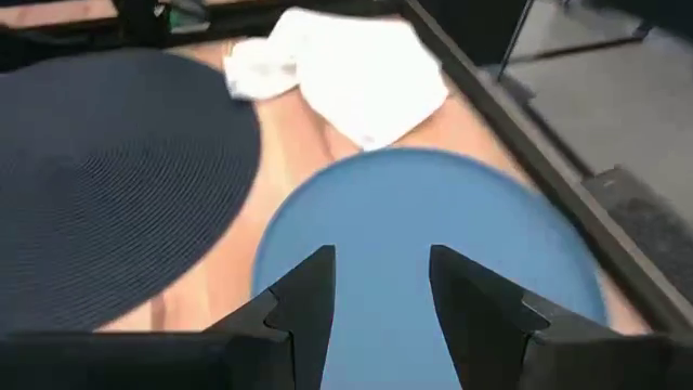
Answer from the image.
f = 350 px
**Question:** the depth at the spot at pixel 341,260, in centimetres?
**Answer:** 29.5 cm, roughly.

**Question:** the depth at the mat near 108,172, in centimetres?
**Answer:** Roughly 34.4 cm from the viewpoint.

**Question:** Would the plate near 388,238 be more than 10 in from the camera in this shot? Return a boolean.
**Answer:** true

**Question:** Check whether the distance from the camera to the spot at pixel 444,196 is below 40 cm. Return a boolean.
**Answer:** true

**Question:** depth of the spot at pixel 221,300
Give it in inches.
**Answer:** About 10.7 in from the camera.

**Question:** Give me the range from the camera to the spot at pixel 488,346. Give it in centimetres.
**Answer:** The camera is 7.0 cm from the spot at pixel 488,346.

